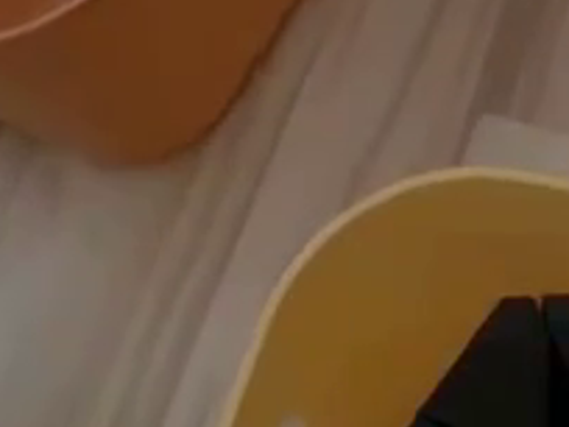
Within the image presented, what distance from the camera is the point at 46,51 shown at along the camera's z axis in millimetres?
264

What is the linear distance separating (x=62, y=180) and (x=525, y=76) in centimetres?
18.6

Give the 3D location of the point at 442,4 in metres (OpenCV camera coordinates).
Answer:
(0.064, -0.085, 0.361)

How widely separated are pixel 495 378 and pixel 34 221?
0.31 metres

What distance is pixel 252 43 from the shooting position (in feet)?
1.18

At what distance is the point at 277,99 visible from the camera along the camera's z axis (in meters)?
0.36

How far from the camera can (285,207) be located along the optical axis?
1.130 feet

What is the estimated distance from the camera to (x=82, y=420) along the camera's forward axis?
334 mm

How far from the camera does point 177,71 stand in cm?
31.5

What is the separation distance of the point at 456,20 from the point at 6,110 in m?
0.17

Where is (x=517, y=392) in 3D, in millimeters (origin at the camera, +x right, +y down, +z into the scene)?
(20, 15, 76)

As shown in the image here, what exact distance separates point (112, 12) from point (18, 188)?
0.13m

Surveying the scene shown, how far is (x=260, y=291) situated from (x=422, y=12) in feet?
0.43

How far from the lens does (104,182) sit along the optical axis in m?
0.37

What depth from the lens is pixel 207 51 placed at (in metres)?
0.33

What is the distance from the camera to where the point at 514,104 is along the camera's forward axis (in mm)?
337

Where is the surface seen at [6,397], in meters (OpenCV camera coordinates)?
(-0.096, 0.065, 0.344)
